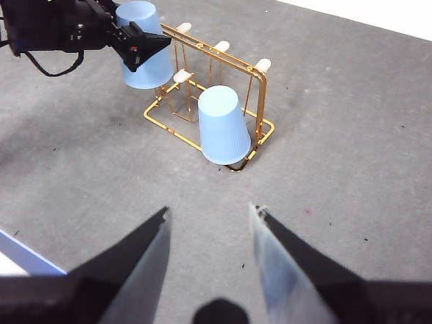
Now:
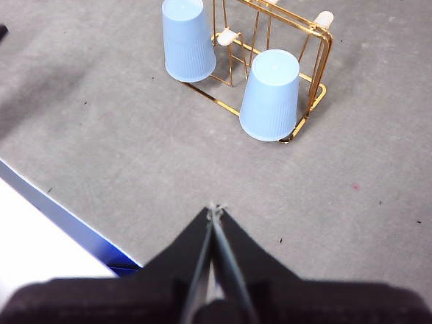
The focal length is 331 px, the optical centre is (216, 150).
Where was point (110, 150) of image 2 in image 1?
[78, 191]
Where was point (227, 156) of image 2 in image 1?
[190, 191]
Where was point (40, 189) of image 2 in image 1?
[6, 233]
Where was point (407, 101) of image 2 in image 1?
[346, 135]
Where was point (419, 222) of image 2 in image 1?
[366, 239]
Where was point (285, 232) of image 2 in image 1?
[246, 257]
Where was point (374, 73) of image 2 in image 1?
[317, 113]
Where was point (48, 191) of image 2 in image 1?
[15, 234]
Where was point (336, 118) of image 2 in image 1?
[287, 152]
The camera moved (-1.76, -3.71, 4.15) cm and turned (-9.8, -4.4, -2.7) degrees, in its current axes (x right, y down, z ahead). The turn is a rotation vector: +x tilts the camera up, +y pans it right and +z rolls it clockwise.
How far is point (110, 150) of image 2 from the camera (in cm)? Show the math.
Match in image 1: (78, 191)
Lens distortion: small
With the camera's turn undone = (78, 191) rotated by (9.8, 4.4, 2.7) degrees = (107, 128)
Shift in y = 128 − 150 = -22 px
Pixels from centre = 128 − 150 = -22 px
Depth = (focal length × move down − pixels from centre × move ahead) ÷ shift = (331 × (-3.71) − (-22) × 4.15) ÷ (-22) = (-1228.01 − (-91.3)) ÷ (-22) = -1136.71 ÷ (-22) = 51.7 cm
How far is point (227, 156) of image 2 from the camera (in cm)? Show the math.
Match in image 1: (190, 191)
Lens distortion: small
With the camera's turn undone = (190, 191) rotated by (9.8, 4.4, 2.7) degrees = (215, 133)
Shift in y = 133 − 156 = -23 px
Pixels from centre = 133 − 150 = -17 px
Depth = (focal length × move down − pixels from centre × move ahead) ÷ shift = (331 × (-3.71) − (-17) × 4.15) ÷ (-23) = (-1228.01 − (-70.55)) ÷ (-23) = -1157.46 ÷ (-23) = 50.3 cm
